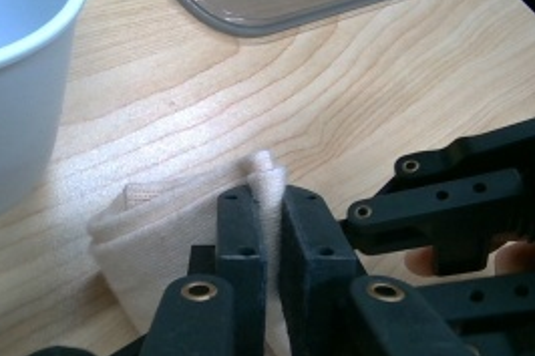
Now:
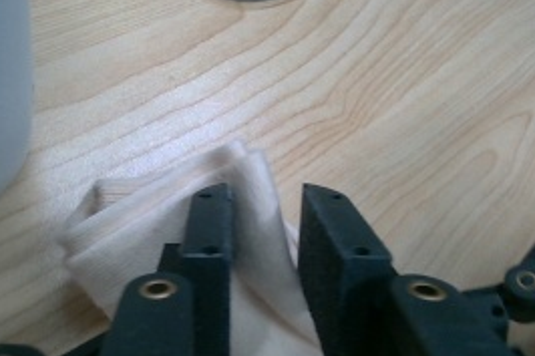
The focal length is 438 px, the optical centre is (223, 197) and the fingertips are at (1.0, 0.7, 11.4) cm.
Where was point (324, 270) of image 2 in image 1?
[293, 271]
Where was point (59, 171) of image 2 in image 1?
[72, 180]
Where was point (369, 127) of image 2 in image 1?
[341, 158]
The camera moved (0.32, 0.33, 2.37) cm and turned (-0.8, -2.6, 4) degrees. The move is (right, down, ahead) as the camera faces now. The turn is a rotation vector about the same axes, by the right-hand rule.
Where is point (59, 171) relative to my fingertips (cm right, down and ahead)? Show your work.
Match in image 1: (72, 180)
Lens distortion: small
Without the rotation = (72, 180) rotated by (0.8, 2.6, -4) degrees = (93, 184)
Parallax in x = 93 - 59 = 34 px
Pixels from centre = 93 - 223 = -130 px
Depth = (focal length · move right - pixels from centre · move ahead) / parallax = (438 · 0.32 - (-130) · 2.37) / 34 = (140.16 - (-308.1)) / 34 = 448.26 / 34 = 13.2 cm
Right of the camera = (x - centre x) · depth / focal length = (59 - 223) · 13.2 / 438 = -4.9 cm
Down from the camera = (y - centre y) · depth / focal length = (171 - 197) · 13.2 / 438 = -0.8 cm
Offset = (right, down, depth) - fingertips = (-4.9, -0.8, 13.2) - (1.0, 0.7, 11.4) = (-5.9, -1.5, 1.8) cm
If I closed now, would that point be between the fingertips? no
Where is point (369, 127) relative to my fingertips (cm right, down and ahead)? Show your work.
Match in image 1: (341, 158)
Lens distortion: small
Without the rotation = (341, 158) rotated by (0.8, 2.6, -4) degrees = (359, 142)
Parallax in y = 142 - 127 = 15 px
Pixels from centre = 142 - 197 = -55 px
Depth = (focal length · move down - pixels from centre · move ahead) / parallax = (438 · 0.33 - (-55) · 2.37) / 15 = (144.54 - (-130.35)) / 15 = 274.89 / 15 = 18.3 cm
Right of the camera = (x - centre x) · depth / focal length = (369 - 223) · 18.3 / 438 = 6.1 cm
Down from the camera = (y - centre y) · depth / focal length = (127 - 197) · 18.3 / 438 = -2.9 cm
Offset = (right, down, depth) - fingertips = (6.1, -2.9, 18.3) - (1.0, 0.7, 11.4) = (5.1, -3.6, 6.9) cm
If I closed now, would that point be between the fingertips? no
